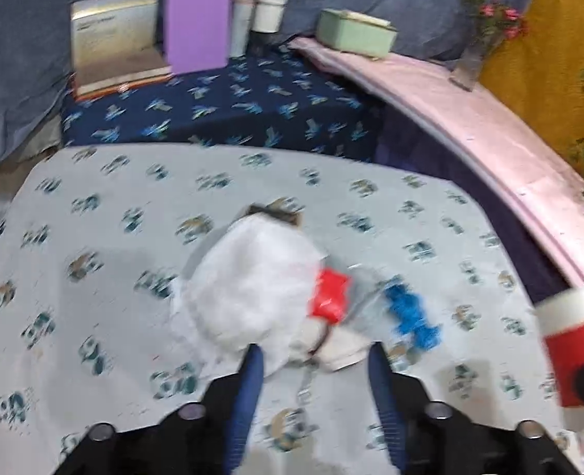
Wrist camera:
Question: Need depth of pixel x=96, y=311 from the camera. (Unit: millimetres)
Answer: About 228 mm

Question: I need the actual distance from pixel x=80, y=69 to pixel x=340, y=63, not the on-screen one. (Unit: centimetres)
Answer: About 62.6 cm

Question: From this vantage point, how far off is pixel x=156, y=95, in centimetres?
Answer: About 54.6 cm

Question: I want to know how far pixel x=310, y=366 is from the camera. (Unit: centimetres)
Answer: About 23.4 cm

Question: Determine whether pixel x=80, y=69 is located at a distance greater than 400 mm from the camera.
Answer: Yes

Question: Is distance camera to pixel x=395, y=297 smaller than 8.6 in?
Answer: No

